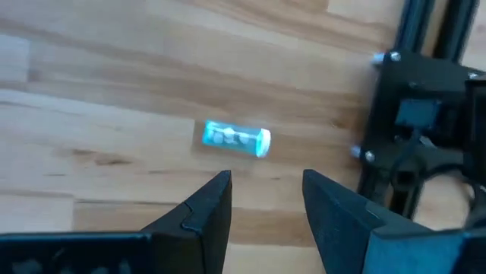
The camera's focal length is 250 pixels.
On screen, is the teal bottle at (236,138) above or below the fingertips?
above
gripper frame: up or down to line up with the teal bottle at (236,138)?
down
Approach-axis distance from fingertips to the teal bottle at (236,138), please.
around 13.9 centimeters
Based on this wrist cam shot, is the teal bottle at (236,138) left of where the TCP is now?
yes
